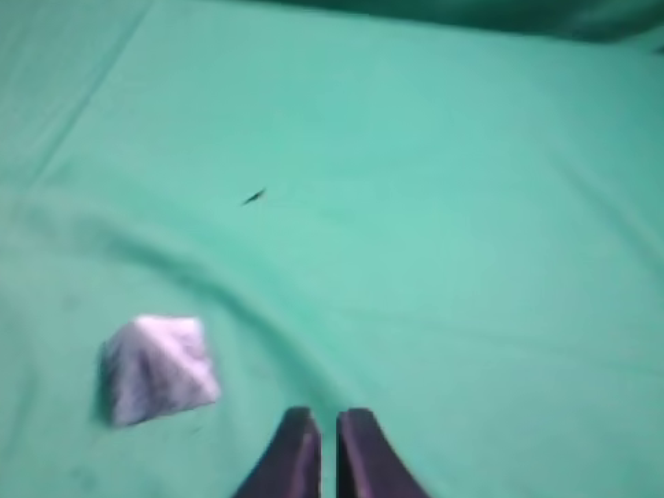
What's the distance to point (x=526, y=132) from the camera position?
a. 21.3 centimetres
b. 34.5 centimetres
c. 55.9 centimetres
c
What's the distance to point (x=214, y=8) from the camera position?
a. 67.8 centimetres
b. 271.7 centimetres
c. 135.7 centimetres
a
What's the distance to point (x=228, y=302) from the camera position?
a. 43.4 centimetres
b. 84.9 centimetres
a
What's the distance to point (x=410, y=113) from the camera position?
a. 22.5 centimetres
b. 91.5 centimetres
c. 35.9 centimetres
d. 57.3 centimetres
d
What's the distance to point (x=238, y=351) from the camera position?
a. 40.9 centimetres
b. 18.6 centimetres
a
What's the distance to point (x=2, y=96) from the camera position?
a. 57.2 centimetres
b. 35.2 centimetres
a
